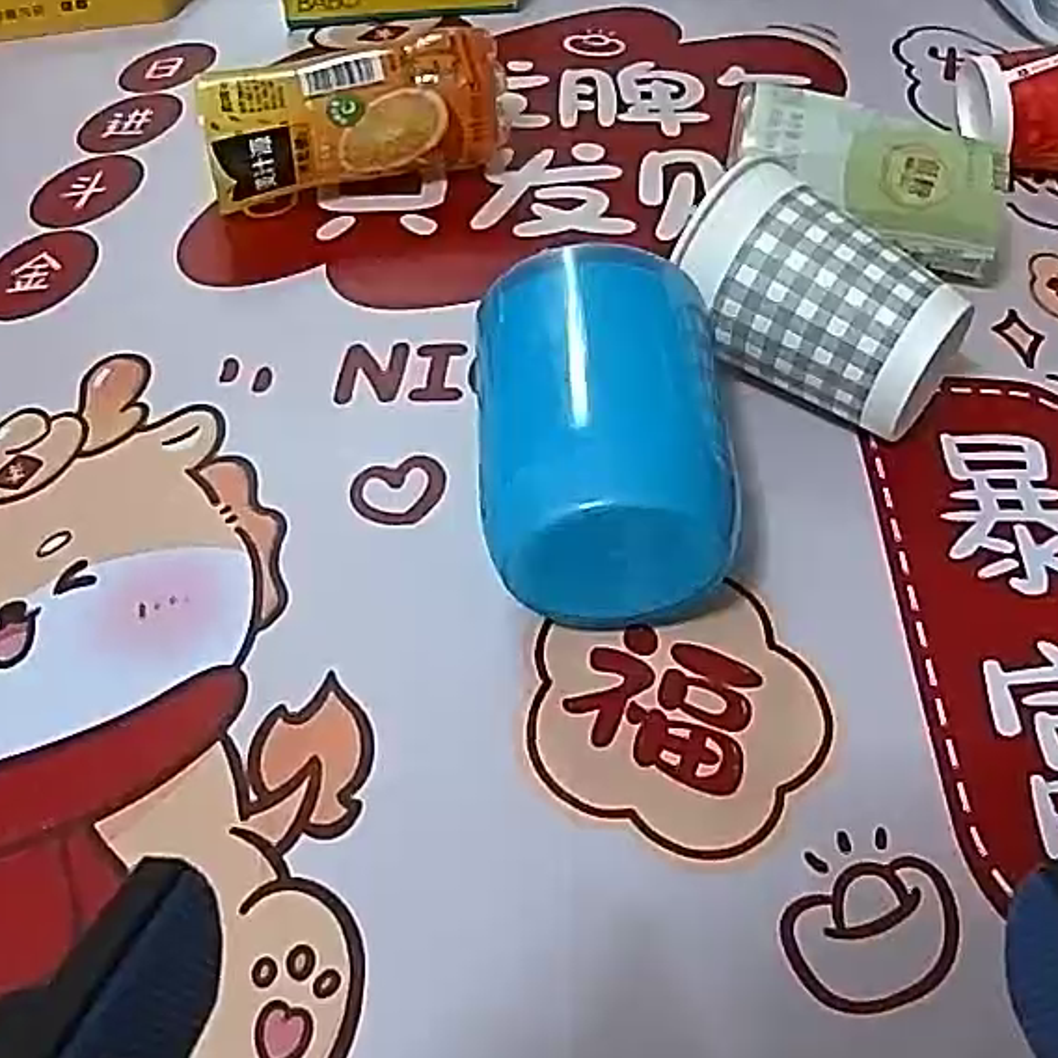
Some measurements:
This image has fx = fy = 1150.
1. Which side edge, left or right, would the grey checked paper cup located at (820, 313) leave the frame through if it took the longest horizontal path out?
left
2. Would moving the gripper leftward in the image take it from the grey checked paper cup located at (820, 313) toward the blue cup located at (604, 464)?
yes
